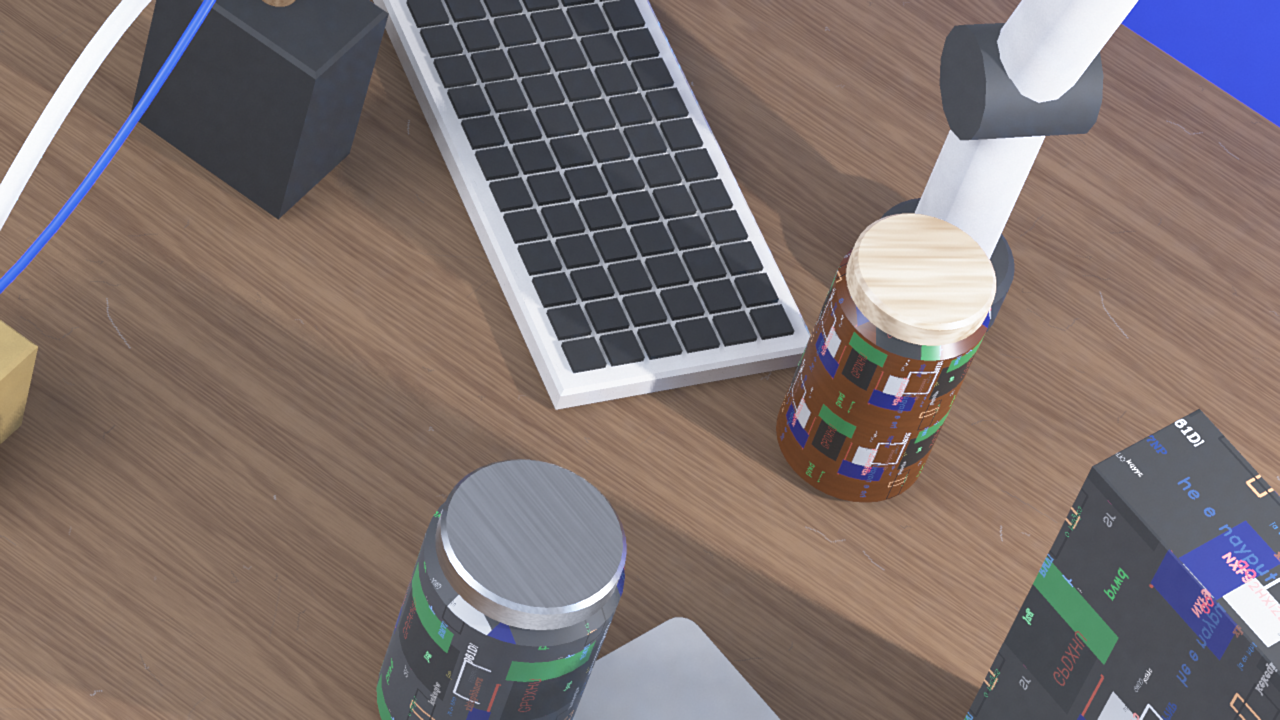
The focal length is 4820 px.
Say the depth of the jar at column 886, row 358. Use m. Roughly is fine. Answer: Maybe 2.1 m.
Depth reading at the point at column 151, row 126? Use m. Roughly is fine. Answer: 2.2 m, roughly.
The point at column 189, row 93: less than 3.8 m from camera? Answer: Yes
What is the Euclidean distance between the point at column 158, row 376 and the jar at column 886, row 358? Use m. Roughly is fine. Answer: The distance is about 0.3 m.
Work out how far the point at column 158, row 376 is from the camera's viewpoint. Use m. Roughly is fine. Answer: It's roughly 2.1 m from the lens.
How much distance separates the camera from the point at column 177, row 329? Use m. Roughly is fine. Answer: Looks like 2.2 m.
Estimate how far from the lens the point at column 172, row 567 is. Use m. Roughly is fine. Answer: I'd estimate 2.1 m.
